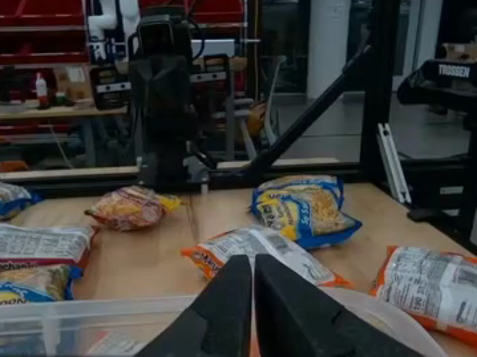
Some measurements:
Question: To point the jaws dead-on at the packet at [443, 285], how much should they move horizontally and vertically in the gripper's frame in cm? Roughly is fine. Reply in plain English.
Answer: The offset is 20 cm right and 16 cm down.

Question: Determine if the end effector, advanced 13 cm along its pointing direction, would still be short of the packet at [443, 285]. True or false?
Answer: true

